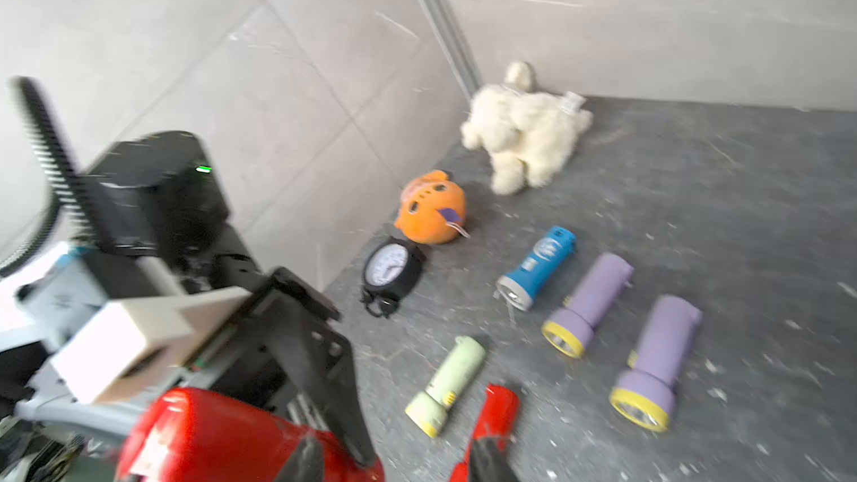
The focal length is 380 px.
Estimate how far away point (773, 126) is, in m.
0.46
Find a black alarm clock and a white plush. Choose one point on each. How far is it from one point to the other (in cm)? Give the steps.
Black alarm clock: at (395, 262), depth ≈ 66.9 cm
White plush: at (527, 128), depth ≈ 58.6 cm
Offset across the image ≈ 28.5 cm
Depth offset = 66.9 − 58.6 = 8.3 cm
Straight-line distance = √(offset across the image² + depth offset²) = √(28.5² + 8.3²) = 29.7 cm
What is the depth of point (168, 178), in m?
0.21
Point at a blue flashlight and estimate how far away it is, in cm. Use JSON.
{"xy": [519, 286], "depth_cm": 48.3}
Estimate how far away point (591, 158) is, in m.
0.60
